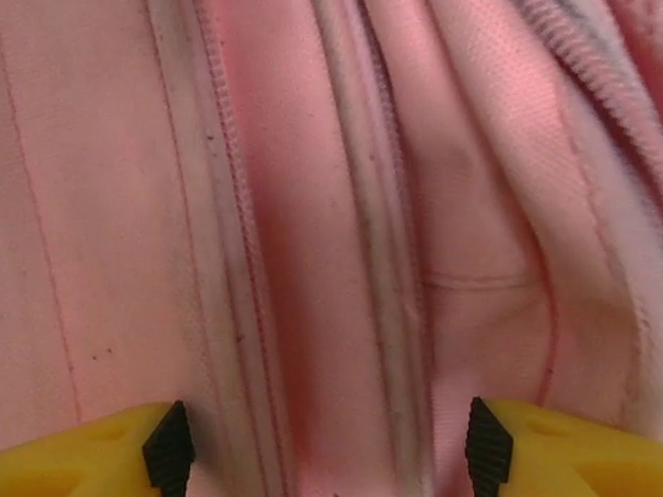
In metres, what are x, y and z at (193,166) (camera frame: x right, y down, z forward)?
(-0.021, -0.013, 0.086)

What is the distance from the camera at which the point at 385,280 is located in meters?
0.091

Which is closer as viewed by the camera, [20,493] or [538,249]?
[20,493]

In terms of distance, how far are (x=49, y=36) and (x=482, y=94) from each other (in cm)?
7.1

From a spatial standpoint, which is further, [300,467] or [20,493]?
[300,467]

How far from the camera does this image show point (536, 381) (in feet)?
0.313

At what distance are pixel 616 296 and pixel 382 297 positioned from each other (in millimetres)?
34

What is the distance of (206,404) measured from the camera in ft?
0.303

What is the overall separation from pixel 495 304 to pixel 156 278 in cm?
5.6

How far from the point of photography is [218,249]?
0.087 metres

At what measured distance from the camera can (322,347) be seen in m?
0.095

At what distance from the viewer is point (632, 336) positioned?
0.081 m

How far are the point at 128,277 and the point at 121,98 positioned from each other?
3.0 centimetres

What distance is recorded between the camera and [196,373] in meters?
0.092

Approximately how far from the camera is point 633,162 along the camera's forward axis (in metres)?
0.082

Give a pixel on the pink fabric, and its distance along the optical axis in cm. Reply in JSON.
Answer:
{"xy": [286, 163], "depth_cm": 9.0}

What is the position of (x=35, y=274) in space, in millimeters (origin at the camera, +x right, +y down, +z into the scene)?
(-53, 5, 98)
